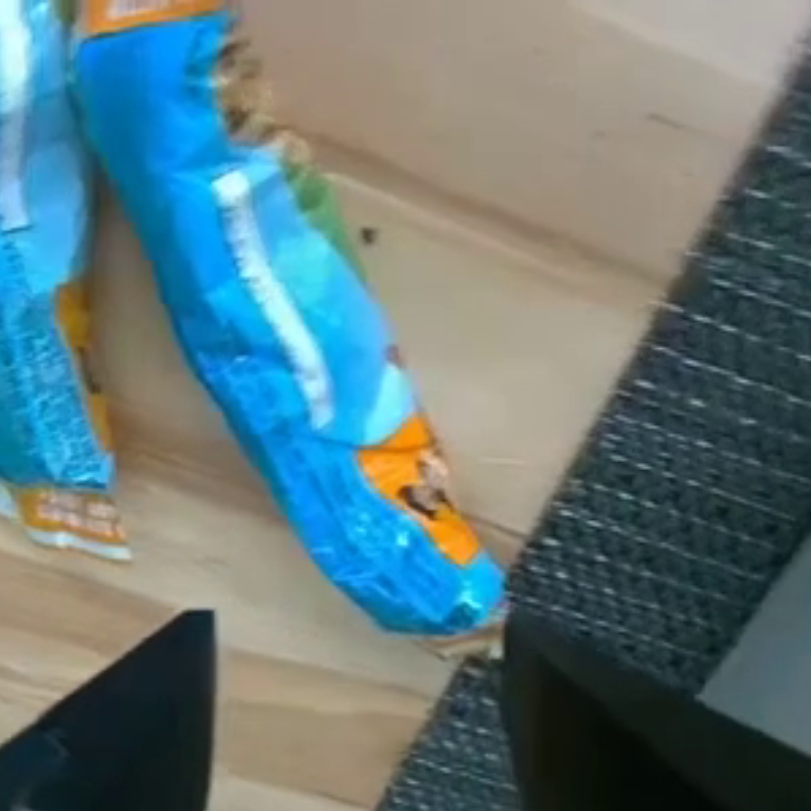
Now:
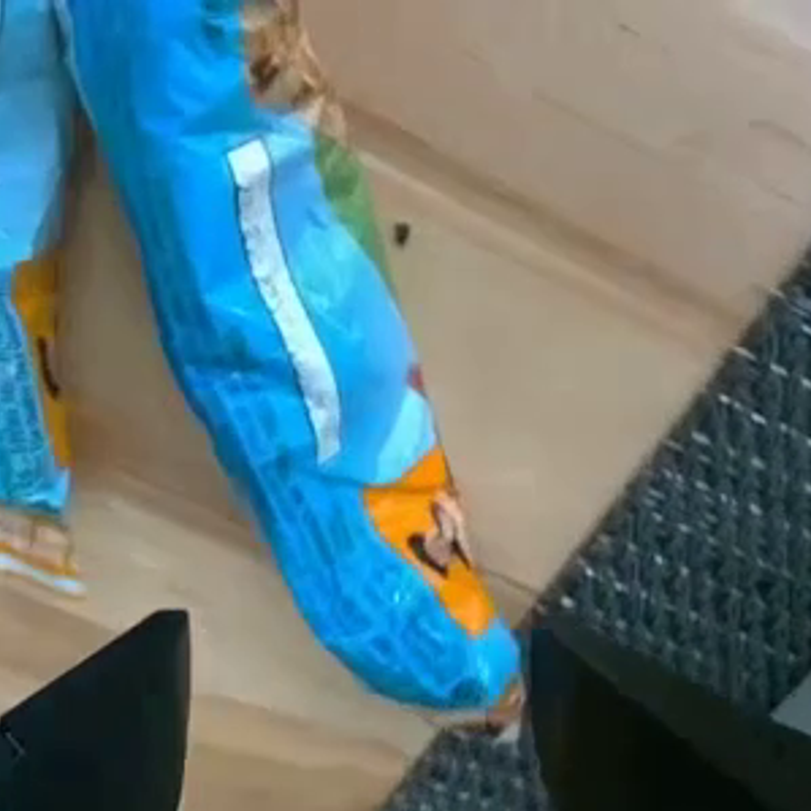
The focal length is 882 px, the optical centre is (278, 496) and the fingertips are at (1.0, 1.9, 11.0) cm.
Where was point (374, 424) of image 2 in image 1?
[360, 395]
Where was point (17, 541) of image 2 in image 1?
[73, 518]
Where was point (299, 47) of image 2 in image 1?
[264, 96]
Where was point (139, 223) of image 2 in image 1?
[150, 243]
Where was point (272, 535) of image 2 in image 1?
[279, 491]
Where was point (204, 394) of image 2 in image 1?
[214, 378]
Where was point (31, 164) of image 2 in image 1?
[62, 207]
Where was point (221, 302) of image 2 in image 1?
[219, 299]
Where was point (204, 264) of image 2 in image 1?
[202, 270]
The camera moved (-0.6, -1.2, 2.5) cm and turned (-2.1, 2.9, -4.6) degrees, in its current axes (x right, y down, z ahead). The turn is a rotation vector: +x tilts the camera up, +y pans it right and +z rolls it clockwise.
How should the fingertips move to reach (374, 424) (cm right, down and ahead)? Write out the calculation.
Same point in image 1: (360, 395)
Lens distortion: small
Corrected for the turn = (360, 395) rotated by (2.1, -2.9, 4.6) degrees = (325, 368)
Parallax in y = 368 - 424 = -56 px
Pixels from centre = 368 - 496 = -128 px
Depth = (focal length × move down - pixels from centre × move ahead) / parallax = (882 × (-1.2) - (-128) × 2.5) / (-56) = (-1058.4 - (-320)) / (-56) = -738.4 / (-56) = 13.2 cm
Right of the camera = (x - centre x) × depth / focal length = (374 - 278) × 13.2 / 882 = 1.4 cm
Down from the camera = (y - centre y) × depth / focal length = (424 - 496) × 13.2 / 882 = -1.1 cm
From the fingertips = (right, down, depth) - fingertips = (1.4, -1.1, 13.2) - (1.0, 1.9, 11.0) = (0.4, -3.0, 2.2) cm
Would closing now pinch that exact spot? no
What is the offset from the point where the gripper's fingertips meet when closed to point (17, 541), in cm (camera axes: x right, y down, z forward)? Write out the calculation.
Same point in image 1: (73, 518)
Lens distortion: small
Corrected for the turn = (73, 518) rotated by (2.1, -2.9, 4.6) degrees = (26, 467)
Parallax in y = 467 - 541 = -74 px
Pixels from centre = 467 - 496 = -29 px
Depth = (focal length × move down - pixels from centre × move ahead) / parallax = (882 × (-1.2) - (-29) × 2.5) / (-74) = (-1058.4 - (-72.5)) / (-74) = -985.9 / (-74) = 13.3 cm
Right of the camera = (x - centre x) × depth / focal length = (17 - 278) × 13.3 / 882 = -3.9 cm
Down from the camera = (y - centre y) × depth / focal length = (541 - 496) × 13.3 / 882 = 0.7 cm
From the fingertips = (right, down, depth) - fingertips = (-3.9, 0.7, 13.3) - (1.0, 1.9, 11.0) = (-4.9, -1.2, 2.3) cm
Would closing now pinch that exact spot? no
